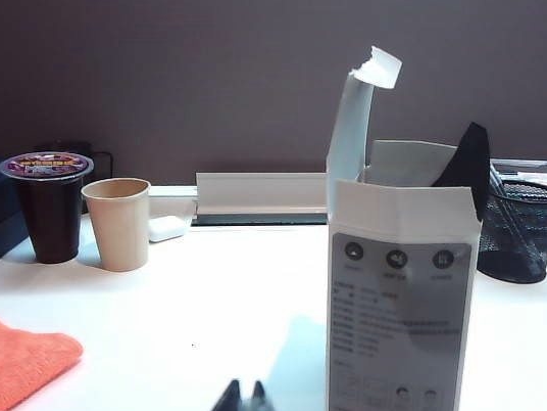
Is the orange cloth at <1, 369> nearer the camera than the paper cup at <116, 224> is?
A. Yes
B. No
A
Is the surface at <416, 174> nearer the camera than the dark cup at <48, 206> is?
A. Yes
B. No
A
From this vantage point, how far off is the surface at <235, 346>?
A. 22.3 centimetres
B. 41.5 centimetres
B
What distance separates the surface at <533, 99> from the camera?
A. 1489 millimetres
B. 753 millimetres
B
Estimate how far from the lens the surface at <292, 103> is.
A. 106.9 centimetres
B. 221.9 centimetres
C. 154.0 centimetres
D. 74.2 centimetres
D
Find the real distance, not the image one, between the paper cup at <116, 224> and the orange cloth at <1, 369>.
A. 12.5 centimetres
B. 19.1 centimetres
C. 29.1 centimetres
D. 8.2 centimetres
B
